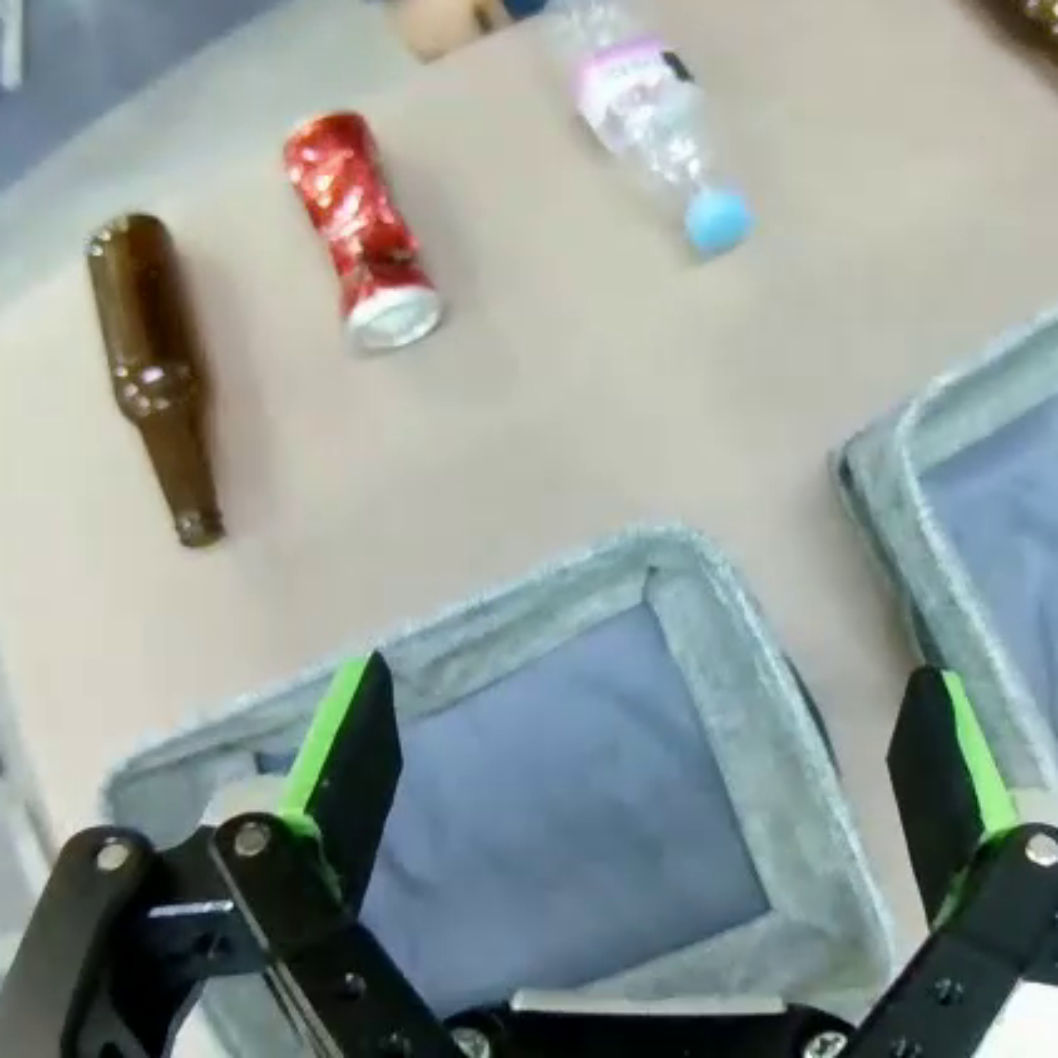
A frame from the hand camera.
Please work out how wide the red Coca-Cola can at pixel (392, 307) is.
Approximately 4.0 cm.

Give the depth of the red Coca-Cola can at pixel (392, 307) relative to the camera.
Approximately 43.6 cm.

